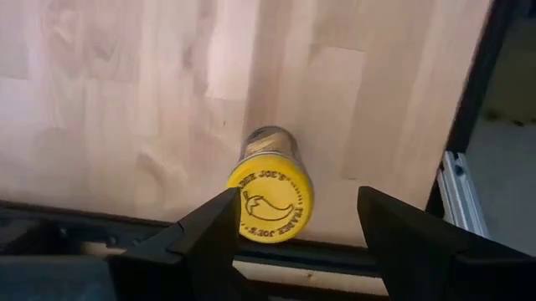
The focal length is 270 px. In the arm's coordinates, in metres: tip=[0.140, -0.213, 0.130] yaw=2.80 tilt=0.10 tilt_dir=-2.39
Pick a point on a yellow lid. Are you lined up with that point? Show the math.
Yellow lid: pixel (272, 182)
Going straight down, the gripper lands at: (287, 174)
Offset right in the image ≈ -0.008 m
Offset up in the image ≈ -0.005 m
Image right, in the arm's axes = (cos(yaw), sin(yaw)) = (cos(2.80), sin(2.80)) = (-0.942, 0.335)
Image up, in the arm's axes = (-sin(yaw), cos(yaw)) = (-0.335, -0.942)
Move = offset right × image right + offset up × image up = -0.008 × (-0.942, 0.335) + (-0.005) × (-0.335, -0.942) = (0.009, 0.002) m
Target = tip + move = (0.140, -0.213) + (0.009, 0.002) = (0.149, -0.211) m
Length of the move = √(0.009² + 0.002²) = 0.009 m
Lined up (within 0.02 m)? 0.009 < 0.02, so yes
